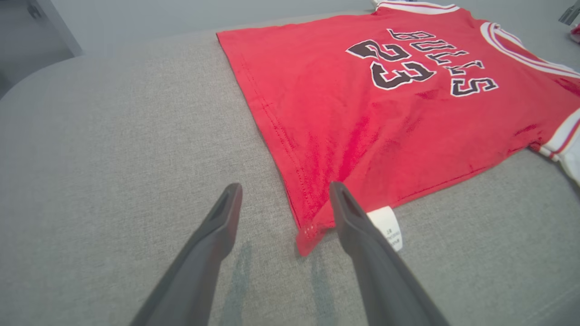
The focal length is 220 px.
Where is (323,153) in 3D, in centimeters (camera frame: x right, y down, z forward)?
(2.9, -0.4, 18.6)

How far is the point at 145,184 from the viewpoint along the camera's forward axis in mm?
175

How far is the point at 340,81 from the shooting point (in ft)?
0.784

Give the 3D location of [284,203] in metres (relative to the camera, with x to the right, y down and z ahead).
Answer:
(-0.003, 0.034, 0.168)

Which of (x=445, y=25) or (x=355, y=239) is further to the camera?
(x=445, y=25)

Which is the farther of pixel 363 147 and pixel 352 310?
pixel 363 147

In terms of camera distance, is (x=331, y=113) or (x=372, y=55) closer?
(x=331, y=113)

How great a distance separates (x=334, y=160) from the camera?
182 millimetres

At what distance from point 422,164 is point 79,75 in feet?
1.294

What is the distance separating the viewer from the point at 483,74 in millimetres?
255

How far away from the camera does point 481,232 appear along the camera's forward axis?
6.56 inches

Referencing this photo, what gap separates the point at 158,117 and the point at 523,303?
13.24 inches

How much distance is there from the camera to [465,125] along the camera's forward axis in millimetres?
208

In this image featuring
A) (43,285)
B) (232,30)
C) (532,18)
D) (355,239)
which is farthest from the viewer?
(532,18)

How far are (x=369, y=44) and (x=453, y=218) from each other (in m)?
0.223

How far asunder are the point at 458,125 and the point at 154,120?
11.34 inches

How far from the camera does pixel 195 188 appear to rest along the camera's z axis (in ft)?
0.567

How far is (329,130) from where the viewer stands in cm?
19.9

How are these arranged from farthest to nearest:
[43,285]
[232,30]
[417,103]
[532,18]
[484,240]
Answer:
[532,18] → [232,30] → [417,103] → [484,240] → [43,285]

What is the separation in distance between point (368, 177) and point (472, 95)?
0.176 meters

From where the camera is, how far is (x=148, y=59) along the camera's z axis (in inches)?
11.08

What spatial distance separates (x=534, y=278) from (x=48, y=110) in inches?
18.66

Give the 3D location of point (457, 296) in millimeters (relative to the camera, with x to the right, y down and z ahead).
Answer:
(116, 95, 149)
